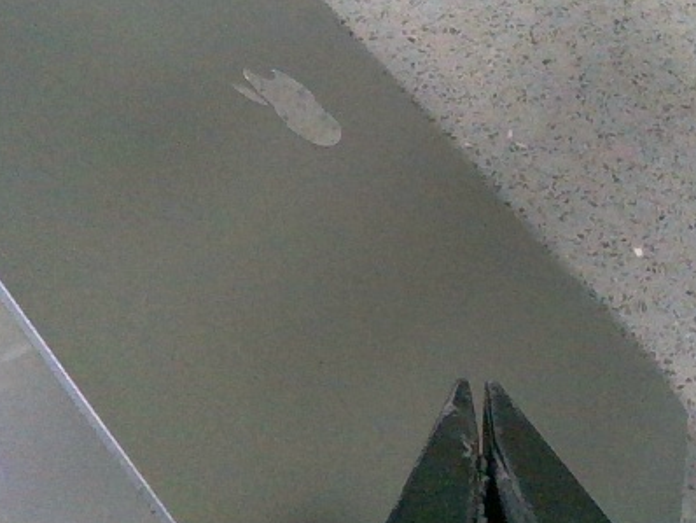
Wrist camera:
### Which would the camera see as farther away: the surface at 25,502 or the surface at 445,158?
the surface at 445,158

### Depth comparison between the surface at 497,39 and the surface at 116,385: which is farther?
the surface at 497,39

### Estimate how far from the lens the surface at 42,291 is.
12.2 cm

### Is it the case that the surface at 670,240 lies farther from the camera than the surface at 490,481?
yes

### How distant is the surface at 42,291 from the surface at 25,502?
14.7 cm

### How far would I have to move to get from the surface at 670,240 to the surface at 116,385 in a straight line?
24.3 cm

